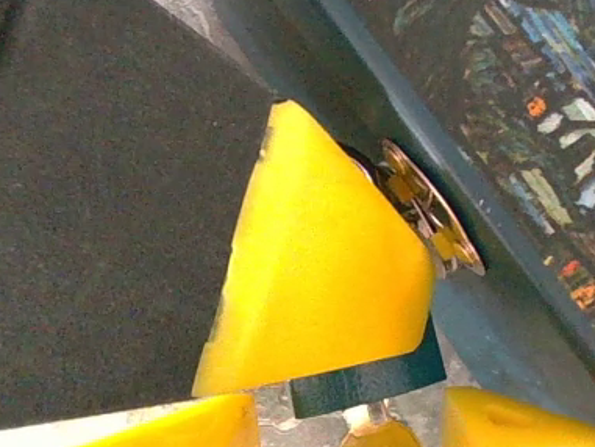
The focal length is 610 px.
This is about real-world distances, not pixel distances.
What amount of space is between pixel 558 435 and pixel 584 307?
0.056 ft

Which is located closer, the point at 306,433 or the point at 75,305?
the point at 75,305

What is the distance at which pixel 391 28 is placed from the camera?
7.4 cm

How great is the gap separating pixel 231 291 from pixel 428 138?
3.0 cm

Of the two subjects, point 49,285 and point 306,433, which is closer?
point 49,285

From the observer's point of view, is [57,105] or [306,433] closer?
[57,105]

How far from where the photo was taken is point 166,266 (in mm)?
70

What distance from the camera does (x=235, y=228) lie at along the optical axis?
0.240ft

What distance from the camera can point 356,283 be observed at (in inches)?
3.08

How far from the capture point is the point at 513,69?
2.89 inches

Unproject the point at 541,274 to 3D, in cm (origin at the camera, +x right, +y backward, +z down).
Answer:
(2.9, -7.0, 0.6)

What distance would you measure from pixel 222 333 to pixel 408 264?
2.7 centimetres

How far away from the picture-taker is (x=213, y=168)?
0.239 feet

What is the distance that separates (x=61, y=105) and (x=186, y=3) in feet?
0.36

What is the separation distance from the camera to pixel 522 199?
71 millimetres

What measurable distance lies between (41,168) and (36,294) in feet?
0.04

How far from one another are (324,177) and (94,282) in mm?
29

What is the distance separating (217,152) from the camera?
73mm

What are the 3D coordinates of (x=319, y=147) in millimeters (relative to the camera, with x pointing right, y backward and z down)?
(3, -76, -10)

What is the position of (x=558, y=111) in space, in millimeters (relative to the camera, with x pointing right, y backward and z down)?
(32, -73, -14)

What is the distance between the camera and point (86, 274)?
0.220 ft
